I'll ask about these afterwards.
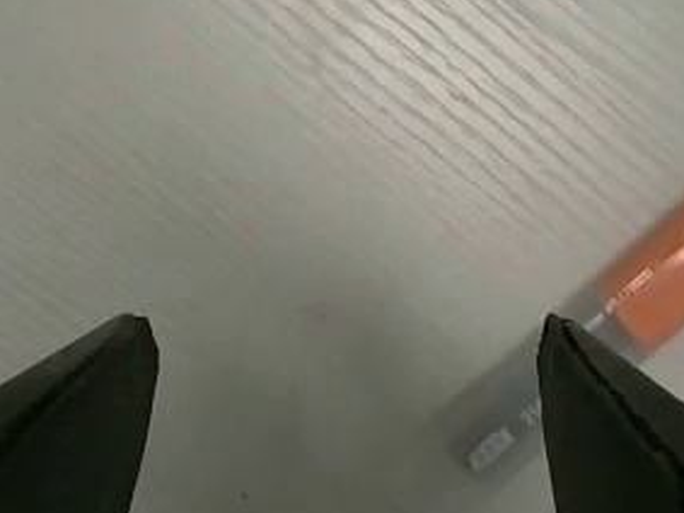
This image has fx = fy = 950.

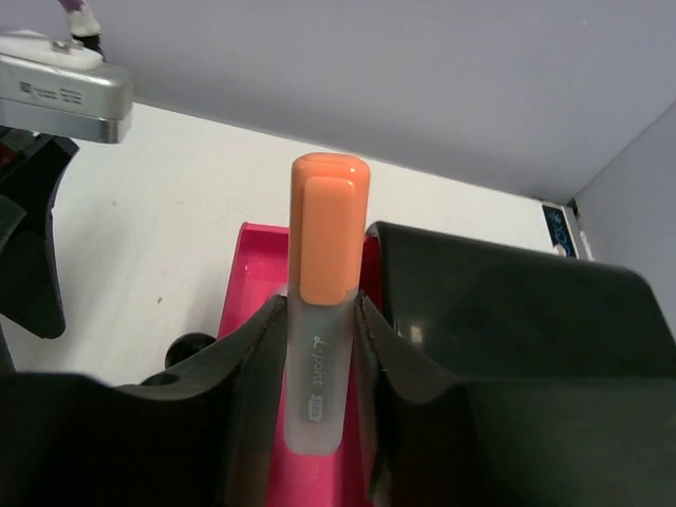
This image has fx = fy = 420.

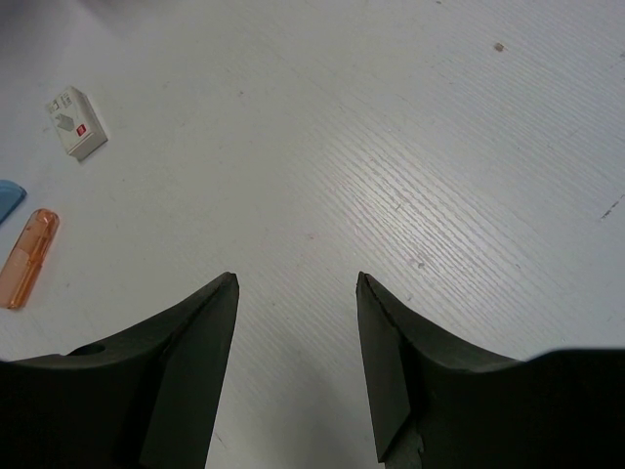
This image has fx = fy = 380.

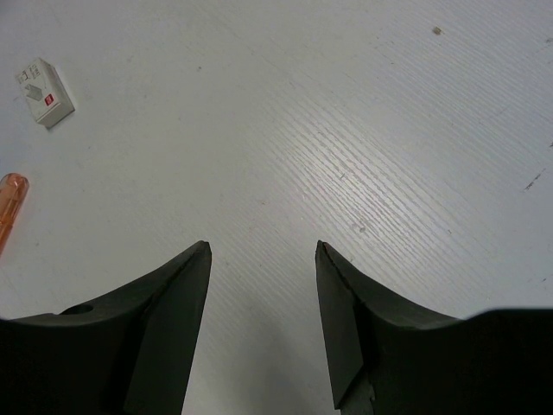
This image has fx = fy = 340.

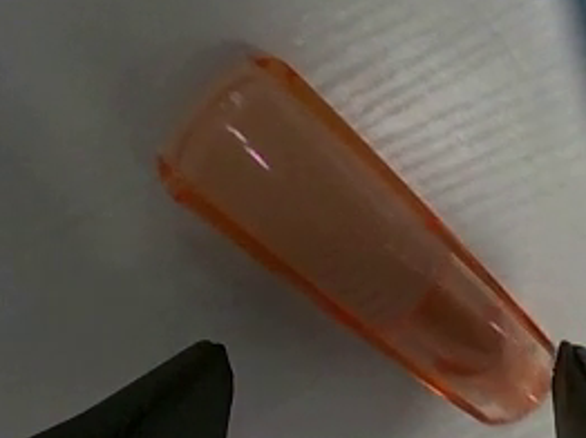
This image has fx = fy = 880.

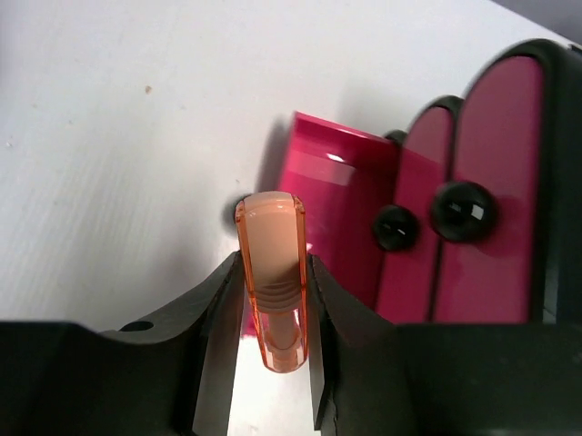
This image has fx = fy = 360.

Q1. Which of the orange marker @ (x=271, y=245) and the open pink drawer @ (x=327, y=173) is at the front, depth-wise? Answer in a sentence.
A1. It's the orange marker.

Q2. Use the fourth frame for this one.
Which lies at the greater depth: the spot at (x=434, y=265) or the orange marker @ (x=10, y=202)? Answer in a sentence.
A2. It's the orange marker @ (x=10, y=202).

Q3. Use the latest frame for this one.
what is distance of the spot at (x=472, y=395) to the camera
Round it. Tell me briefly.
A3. About 3 centimetres.

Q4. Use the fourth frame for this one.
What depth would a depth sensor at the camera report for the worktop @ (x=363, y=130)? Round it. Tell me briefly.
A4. Somewhere near 25 centimetres.

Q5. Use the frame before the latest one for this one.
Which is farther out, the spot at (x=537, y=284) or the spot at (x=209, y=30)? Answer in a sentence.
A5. The more distant is the spot at (x=537, y=284).

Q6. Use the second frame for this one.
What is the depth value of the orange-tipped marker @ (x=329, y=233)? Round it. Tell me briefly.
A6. Around 12 centimetres.

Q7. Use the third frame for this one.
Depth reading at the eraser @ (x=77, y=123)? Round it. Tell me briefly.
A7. Around 31 centimetres.

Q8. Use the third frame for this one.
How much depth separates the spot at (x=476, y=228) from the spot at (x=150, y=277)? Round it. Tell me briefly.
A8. Just about 5 centimetres.

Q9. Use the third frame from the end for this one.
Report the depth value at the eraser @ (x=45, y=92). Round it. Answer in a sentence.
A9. The depth is 29 centimetres.

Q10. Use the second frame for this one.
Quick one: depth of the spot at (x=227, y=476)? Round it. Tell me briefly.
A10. Somewhere near 7 centimetres.

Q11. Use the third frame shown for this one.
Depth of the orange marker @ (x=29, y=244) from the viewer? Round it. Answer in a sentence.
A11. I'd estimate 31 centimetres.

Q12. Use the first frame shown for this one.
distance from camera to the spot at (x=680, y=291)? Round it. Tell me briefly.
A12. Maybe 24 centimetres.

